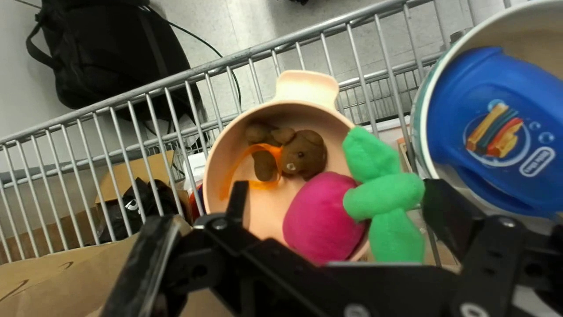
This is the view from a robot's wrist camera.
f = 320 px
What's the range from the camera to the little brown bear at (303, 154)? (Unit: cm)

Its depth is about 21.7 cm.

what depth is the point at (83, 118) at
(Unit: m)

Depth: 0.313 m.

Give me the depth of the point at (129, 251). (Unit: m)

0.214 m or so.

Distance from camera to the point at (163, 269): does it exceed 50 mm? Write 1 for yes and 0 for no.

1

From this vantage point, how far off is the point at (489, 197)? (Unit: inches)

It's 7.4 in away.

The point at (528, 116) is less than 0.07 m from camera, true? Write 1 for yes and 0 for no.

0

